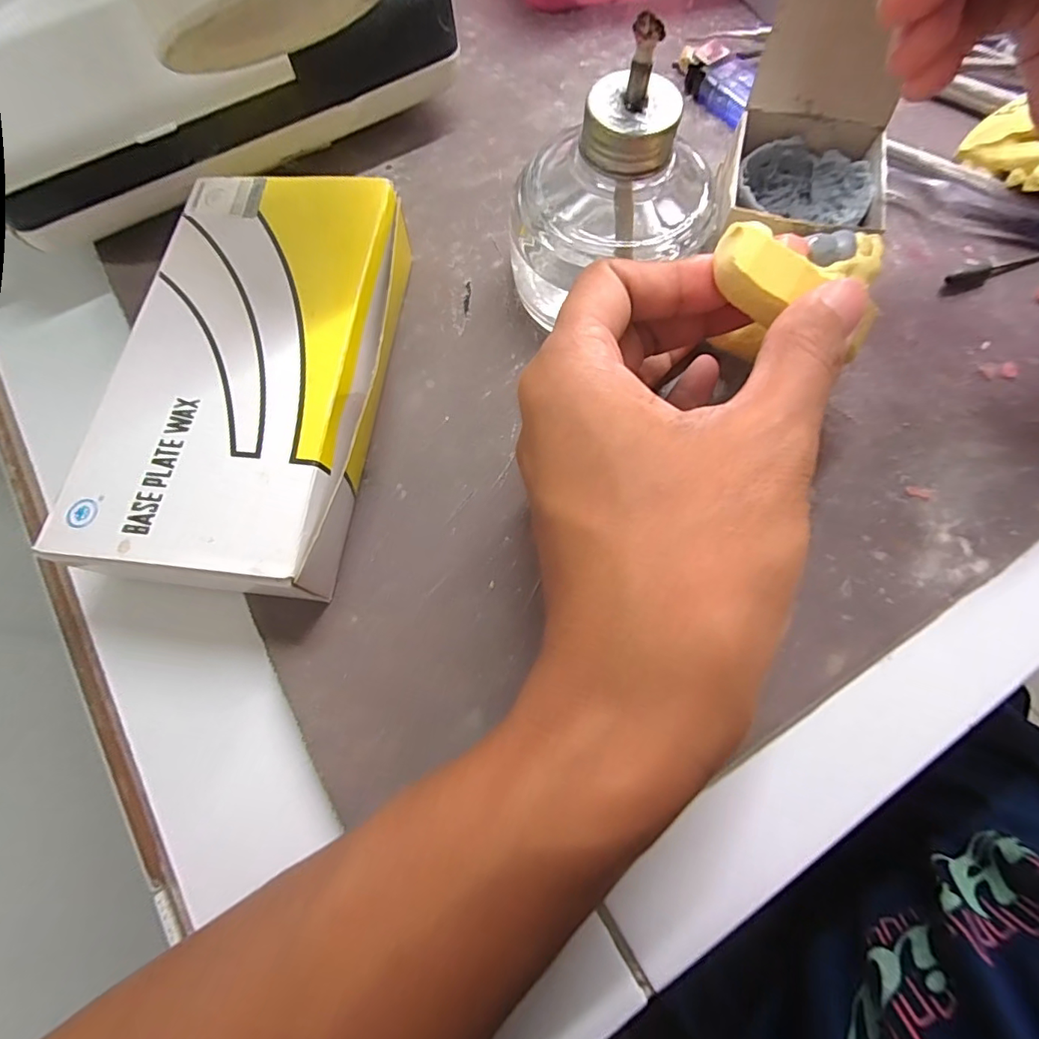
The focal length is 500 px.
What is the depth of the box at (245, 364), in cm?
17.8
